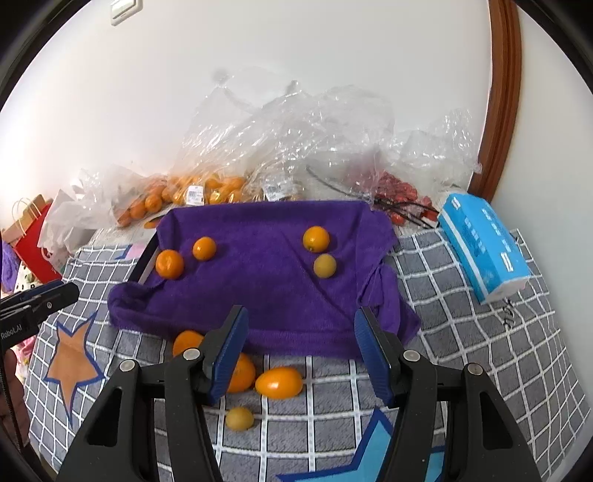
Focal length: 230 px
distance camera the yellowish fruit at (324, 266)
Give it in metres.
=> 0.261
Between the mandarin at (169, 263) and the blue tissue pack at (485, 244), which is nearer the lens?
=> blue tissue pack
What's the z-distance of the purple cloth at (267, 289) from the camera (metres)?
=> 0.266
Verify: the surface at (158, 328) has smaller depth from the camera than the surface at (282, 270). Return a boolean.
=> true
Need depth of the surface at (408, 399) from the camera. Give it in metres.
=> 0.053
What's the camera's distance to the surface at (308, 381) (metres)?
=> 0.193
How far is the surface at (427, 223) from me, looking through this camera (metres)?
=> 0.329
